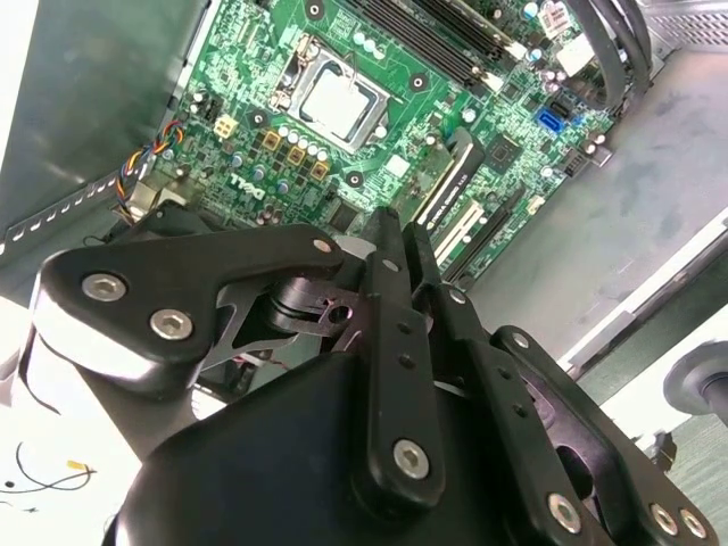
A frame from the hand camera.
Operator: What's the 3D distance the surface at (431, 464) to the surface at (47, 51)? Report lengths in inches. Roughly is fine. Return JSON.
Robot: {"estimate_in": 8}
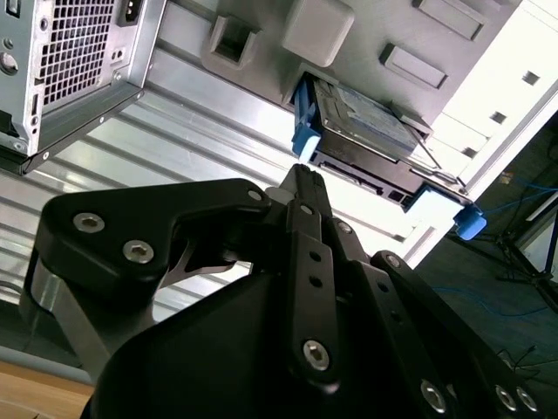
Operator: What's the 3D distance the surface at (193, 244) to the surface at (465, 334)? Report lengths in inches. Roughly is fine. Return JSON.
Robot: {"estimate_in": 3}
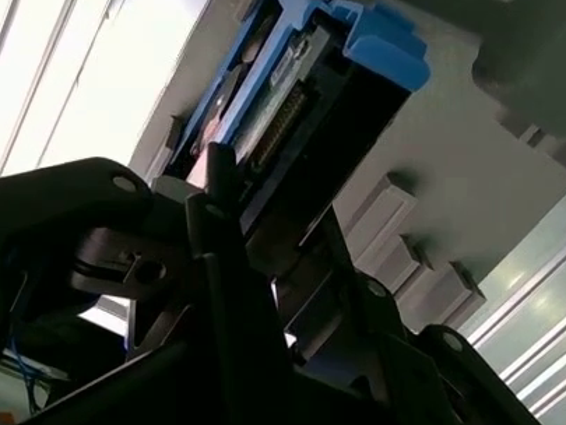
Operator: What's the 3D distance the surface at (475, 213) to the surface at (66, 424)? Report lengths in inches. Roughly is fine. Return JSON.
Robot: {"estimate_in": 11}
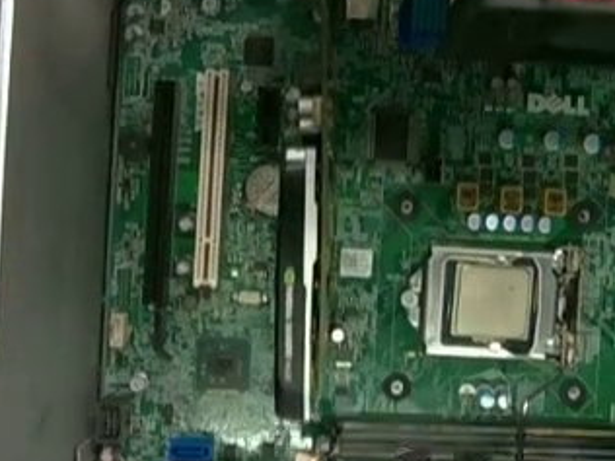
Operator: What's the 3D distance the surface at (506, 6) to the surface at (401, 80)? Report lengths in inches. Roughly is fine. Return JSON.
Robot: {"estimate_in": 6}
